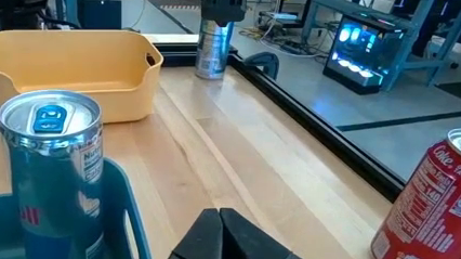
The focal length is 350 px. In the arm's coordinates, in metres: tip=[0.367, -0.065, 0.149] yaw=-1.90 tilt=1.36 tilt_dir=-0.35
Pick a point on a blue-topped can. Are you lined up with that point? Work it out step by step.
Blue-topped can: pixel (52, 192)
Where the gripper would land if lowered straight down: below the picture
Error right in the picture: about -0.078 m
Error up in the picture: about 0.067 m
Picture right, in the arm's axes = (cos(yaw), sin(yaw)) = (cos(-1.90), sin(-1.90)) = (-0.323, -0.946)
Picture up, in the arm's axes = (-sin(yaw), cos(yaw)) = (0.946, -0.323)
Move = error right * picture right + error up * picture up = -0.078 * (-0.323, -0.946) + 0.067 * (0.946, -0.323) = (0.089, 0.052) m
Goal = tip + move = (0.367, -0.065) + (0.089, 0.052) = (0.456, -0.013) m
Length of the move = sqrt(0.089^2 + 0.052^2) = 0.103 m
Lined up (within 0.02 m)? 0.103 >= 0.02, so no
